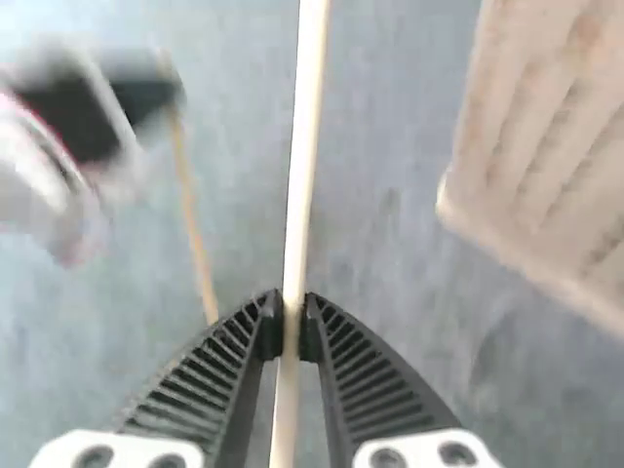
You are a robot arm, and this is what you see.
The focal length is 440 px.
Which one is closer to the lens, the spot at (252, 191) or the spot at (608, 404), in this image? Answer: the spot at (608, 404)
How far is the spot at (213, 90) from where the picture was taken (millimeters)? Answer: 302 mm
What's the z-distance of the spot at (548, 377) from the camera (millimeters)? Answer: 210 mm
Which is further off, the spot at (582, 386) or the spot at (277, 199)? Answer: the spot at (277, 199)
